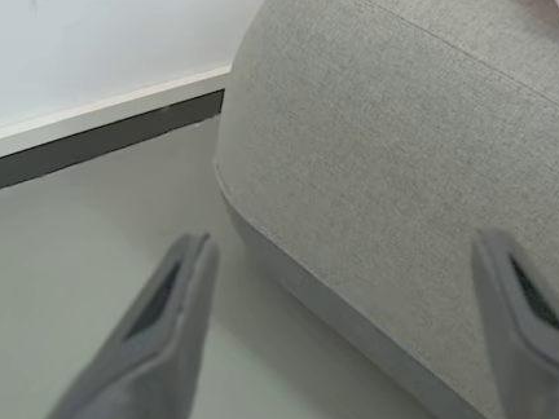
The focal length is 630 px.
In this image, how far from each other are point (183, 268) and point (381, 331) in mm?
424

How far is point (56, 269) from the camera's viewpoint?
0.61m

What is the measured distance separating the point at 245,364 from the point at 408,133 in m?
0.27

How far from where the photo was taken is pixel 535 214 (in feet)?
1.23

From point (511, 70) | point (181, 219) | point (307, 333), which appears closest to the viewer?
point (511, 70)

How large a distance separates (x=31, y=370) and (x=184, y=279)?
0.48 m

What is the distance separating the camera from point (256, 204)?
54.2 cm

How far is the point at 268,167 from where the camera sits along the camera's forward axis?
514 mm

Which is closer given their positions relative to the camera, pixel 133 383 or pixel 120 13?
pixel 133 383

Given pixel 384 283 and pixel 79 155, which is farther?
pixel 79 155

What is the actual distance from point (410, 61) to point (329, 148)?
88 millimetres

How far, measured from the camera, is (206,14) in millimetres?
752

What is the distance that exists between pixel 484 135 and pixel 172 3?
43.8 cm

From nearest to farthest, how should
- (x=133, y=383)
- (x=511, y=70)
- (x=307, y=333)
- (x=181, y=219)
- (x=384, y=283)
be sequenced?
1. (x=133, y=383)
2. (x=511, y=70)
3. (x=384, y=283)
4. (x=307, y=333)
5. (x=181, y=219)

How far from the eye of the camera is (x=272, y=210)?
0.53 metres

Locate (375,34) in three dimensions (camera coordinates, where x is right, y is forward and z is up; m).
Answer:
(0.067, 0.428, 0.121)

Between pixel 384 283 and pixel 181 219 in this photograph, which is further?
pixel 181 219

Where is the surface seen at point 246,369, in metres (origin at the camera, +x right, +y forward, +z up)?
(-0.028, 0.569, -0.144)

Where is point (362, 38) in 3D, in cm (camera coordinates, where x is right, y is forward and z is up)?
(5.9, 43.2, 11.9)

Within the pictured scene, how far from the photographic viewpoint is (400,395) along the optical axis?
0.57 metres

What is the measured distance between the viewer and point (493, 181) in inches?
15.25

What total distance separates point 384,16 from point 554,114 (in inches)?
5.30

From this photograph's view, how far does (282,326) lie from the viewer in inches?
24.16
